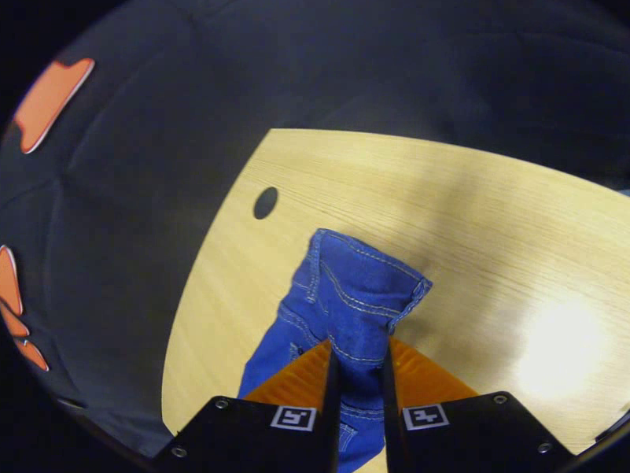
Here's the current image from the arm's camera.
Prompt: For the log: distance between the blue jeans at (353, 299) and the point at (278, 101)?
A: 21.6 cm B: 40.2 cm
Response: B

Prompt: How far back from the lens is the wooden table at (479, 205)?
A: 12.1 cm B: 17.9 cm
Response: B

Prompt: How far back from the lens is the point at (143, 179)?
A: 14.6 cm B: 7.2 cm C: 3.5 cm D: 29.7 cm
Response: D

